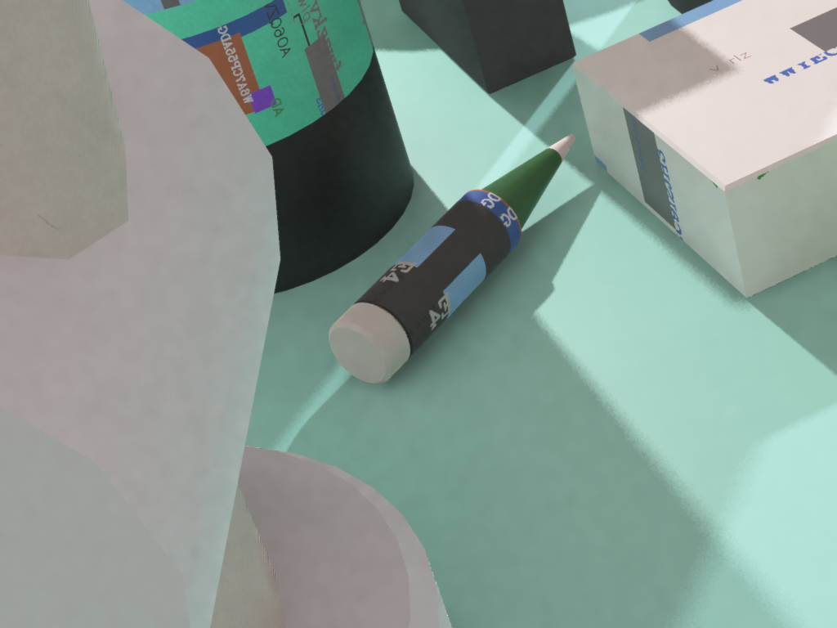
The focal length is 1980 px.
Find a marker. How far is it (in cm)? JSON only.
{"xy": [440, 271], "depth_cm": 45.3}
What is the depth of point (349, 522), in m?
0.359
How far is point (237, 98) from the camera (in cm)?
46.1
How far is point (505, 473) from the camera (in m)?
0.413
